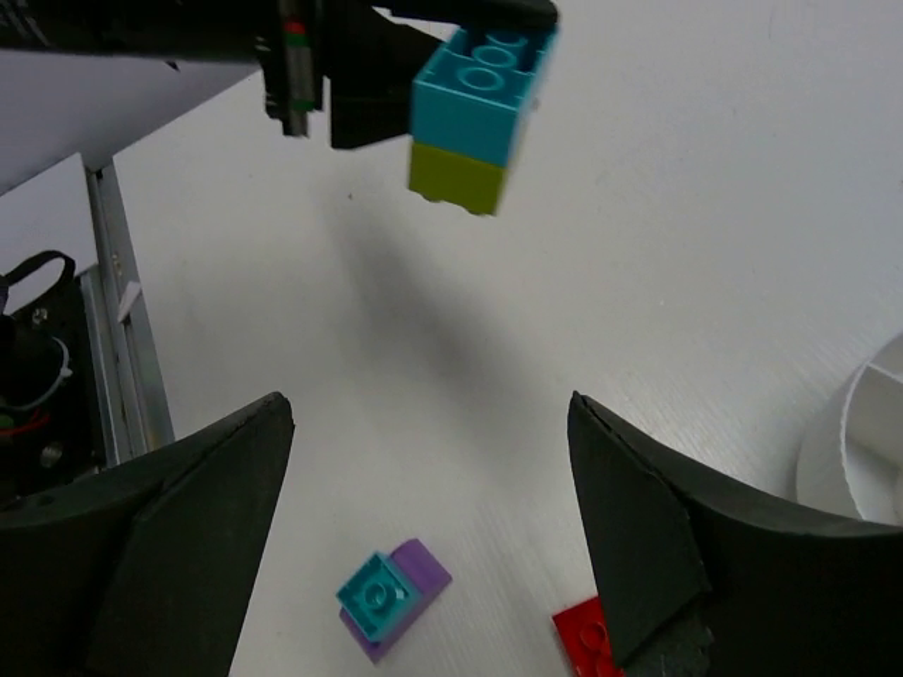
Would the red studded plastic brick near (x=582, y=631) take up more of the picture if it were relocated to the lime green lego near (x=466, y=182)'s position? yes
If a radar at the camera scanned the scene, which of the lime green lego near (x=466, y=182) or the red studded plastic brick near (x=582, y=631) would give the shorter echo delay? the lime green lego
With y growing downward, would a filter keeping objects whose y is smaller than the y of the red studded plastic brick near (x=582, y=631) keep the lime green lego near (x=466, y=182)? yes
To tow the white divided dish near (x=844, y=468) toward the nearer side edge of the picture, do you pull it left? no
